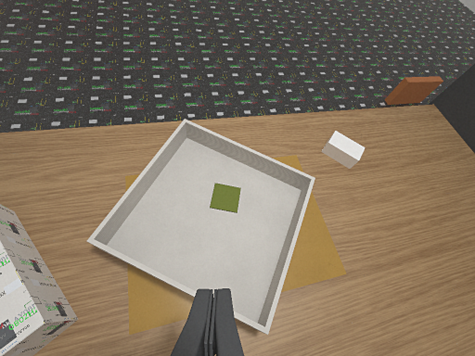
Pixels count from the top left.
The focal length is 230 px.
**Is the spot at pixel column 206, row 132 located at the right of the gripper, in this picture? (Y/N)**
N

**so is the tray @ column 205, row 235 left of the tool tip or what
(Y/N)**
Y

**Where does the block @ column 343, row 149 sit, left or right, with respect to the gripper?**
The block @ column 343, row 149 lies to the gripper's right.

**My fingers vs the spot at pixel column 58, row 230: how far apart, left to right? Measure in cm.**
Taken left-right from the claw, the spot at pixel column 58, row 230 is located 25.3 centimetres left.

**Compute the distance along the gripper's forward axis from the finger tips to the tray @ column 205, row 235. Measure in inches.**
For the fingertips to be even with the tray @ column 205, row 235, the arm must advance 9.1 inches.

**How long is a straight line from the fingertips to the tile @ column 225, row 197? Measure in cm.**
The gap between the jaw tips and the tile @ column 225, row 197 is about 27.7 centimetres.

